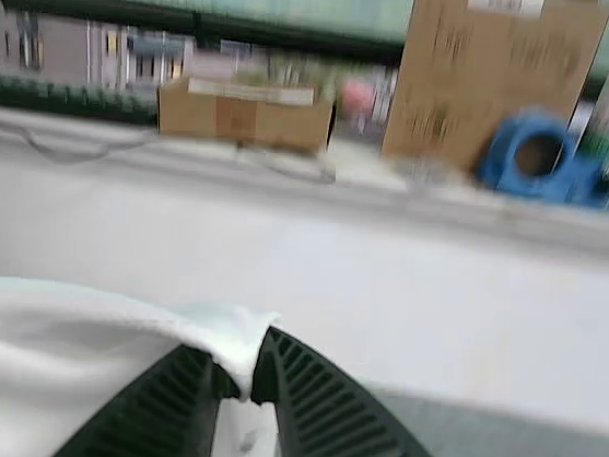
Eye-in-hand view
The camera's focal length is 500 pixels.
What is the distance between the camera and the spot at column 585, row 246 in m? That's 0.554 metres.
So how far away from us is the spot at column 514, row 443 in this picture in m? The spot at column 514, row 443 sits about 0.562 metres away.
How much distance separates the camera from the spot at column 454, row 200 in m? That's 0.532 metres.
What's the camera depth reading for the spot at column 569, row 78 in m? The spot at column 569, row 78 sits about 0.525 metres away.
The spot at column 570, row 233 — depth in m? The spot at column 570, row 233 sits about 0.548 metres away.
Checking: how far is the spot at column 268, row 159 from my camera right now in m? Roughly 0.535 metres.
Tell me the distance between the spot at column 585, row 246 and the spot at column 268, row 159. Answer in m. Around 0.360 metres, point to point.
